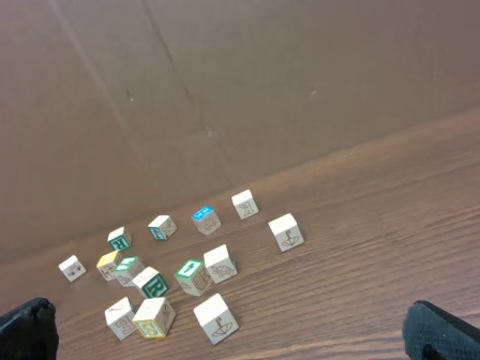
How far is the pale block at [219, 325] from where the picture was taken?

That's 0.33 m.

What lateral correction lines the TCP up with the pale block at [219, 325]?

For the pale block at [219, 325]: 0.02 m left.

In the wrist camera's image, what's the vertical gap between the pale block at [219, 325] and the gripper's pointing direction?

A correction of 0.18 m down.

